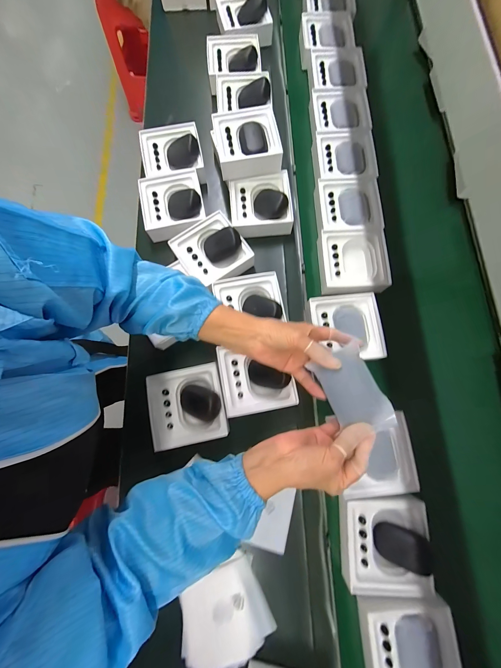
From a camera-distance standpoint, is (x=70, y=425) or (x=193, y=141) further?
(x=193, y=141)

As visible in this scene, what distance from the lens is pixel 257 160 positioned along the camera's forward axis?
20.77 inches

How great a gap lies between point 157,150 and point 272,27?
51.1 centimetres

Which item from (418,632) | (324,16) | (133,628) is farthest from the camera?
(324,16)

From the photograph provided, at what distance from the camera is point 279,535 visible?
0.46m

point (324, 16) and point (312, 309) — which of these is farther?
point (324, 16)

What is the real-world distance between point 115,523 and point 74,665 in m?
0.09

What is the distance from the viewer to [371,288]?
51.1cm

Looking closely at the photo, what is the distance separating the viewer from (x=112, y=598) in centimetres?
23.6

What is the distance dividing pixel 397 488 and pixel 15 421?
54.5 centimetres

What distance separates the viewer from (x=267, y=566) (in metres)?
0.49

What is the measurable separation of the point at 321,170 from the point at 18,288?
25.93 inches

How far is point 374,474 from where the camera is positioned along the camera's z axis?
0.45 metres

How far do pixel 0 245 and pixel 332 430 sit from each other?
0.36m

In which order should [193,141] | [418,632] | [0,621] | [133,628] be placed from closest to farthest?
[0,621] < [133,628] < [418,632] < [193,141]

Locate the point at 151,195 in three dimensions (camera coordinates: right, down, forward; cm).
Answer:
(-22.7, -31.9, 57.0)

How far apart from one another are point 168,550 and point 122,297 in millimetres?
283

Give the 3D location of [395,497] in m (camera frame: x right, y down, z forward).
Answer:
(0.253, 0.284, 0.433)

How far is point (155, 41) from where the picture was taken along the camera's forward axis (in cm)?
86.3

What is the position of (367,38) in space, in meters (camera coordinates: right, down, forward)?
(0.406, -1.022, 0.860)

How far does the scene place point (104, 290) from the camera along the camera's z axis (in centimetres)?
28.2

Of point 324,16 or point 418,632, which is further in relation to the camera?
point 324,16

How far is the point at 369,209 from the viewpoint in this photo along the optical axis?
58.5cm
